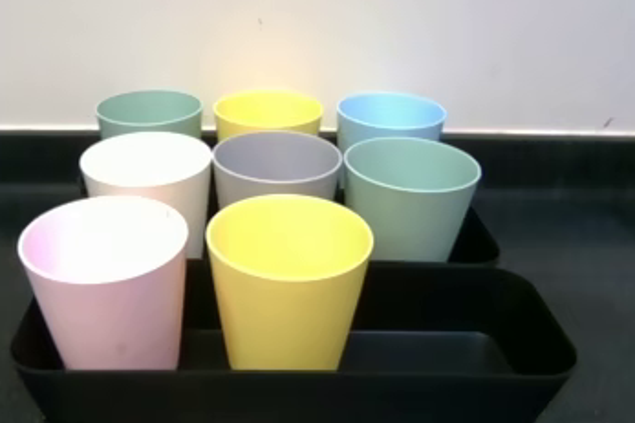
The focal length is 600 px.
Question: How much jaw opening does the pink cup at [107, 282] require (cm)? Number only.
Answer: 6.5

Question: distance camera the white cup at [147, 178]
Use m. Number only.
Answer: 0.338

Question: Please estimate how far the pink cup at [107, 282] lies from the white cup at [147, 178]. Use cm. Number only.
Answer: 11.6

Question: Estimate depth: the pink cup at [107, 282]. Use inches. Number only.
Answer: 9.3

